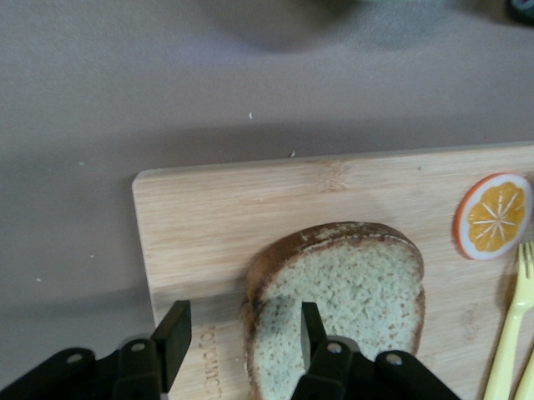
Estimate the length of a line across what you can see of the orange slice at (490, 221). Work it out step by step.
True size ≈ 5.7 cm
Edge pixels: (475, 258), (510, 174)
Size in pixels = √((510 - 475)² + (258 - 174)²) = 91 px
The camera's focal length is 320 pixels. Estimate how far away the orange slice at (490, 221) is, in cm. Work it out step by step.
Distance = focal length × true size / size in pixels = 320 × 5.7 / 91 = 20.0 cm
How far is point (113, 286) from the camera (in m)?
0.173
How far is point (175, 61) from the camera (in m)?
0.148
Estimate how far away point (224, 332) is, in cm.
18.2
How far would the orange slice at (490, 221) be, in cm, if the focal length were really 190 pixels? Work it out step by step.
Distance = focal length × true size / size in pixels = 190 × 5.7 / 91 = 11.9 cm
